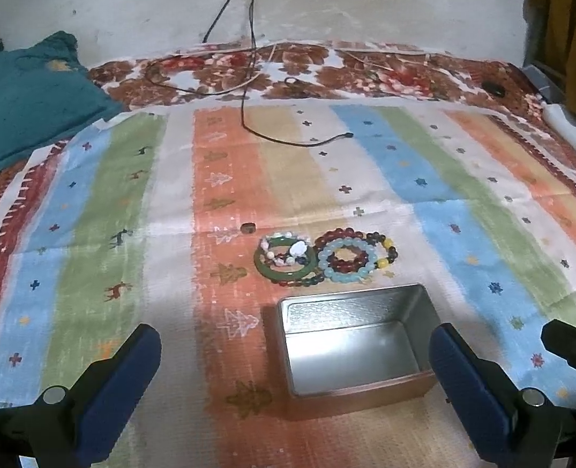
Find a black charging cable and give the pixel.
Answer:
[308,145]

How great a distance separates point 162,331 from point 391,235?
12.47 inches

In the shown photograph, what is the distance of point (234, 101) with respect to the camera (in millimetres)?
740

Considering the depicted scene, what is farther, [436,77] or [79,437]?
[436,77]

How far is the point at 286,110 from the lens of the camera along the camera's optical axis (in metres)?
0.71

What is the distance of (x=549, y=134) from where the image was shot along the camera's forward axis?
82.4cm

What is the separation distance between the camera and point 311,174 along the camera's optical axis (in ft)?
1.77

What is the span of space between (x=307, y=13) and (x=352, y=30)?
0.561ft

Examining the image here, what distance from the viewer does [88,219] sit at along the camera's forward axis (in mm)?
433

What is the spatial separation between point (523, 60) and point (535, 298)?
1.34 metres

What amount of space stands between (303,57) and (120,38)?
609mm

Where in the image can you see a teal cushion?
(26, 97)

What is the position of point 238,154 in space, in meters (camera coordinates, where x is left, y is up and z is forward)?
(0.089, 0.141, 0.570)

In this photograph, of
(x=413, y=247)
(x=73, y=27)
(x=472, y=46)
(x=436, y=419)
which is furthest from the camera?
(x=472, y=46)

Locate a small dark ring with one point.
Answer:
[247,226]

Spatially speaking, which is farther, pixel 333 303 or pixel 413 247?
pixel 413 247

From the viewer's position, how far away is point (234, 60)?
2.957ft

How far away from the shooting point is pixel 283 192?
499mm

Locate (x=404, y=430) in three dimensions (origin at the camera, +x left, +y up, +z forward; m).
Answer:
(-0.106, -0.180, 0.249)

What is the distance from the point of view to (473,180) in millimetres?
563
